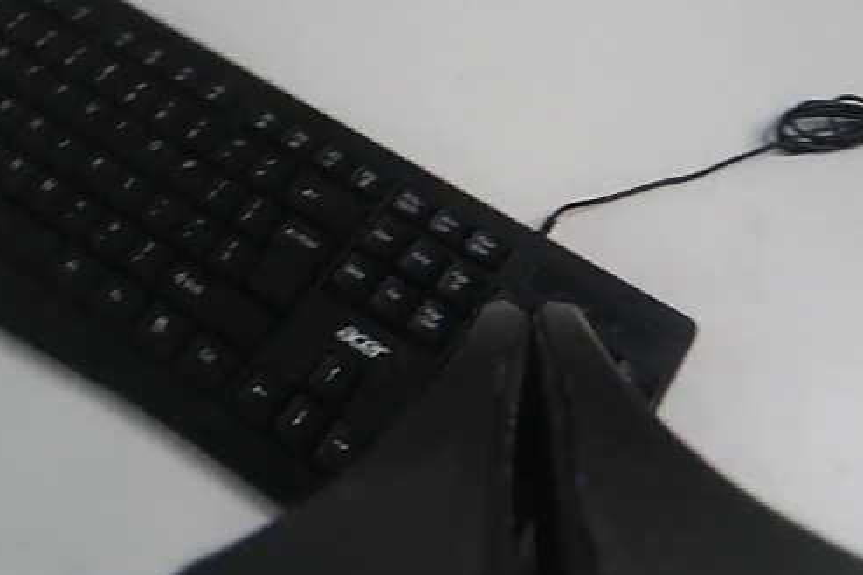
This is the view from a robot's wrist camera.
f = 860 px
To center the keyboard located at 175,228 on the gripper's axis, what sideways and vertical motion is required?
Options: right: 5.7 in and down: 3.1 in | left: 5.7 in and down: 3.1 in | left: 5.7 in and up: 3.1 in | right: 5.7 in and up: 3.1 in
left: 5.7 in and down: 3.1 in
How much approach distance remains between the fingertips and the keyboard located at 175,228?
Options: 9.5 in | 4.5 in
9.5 in
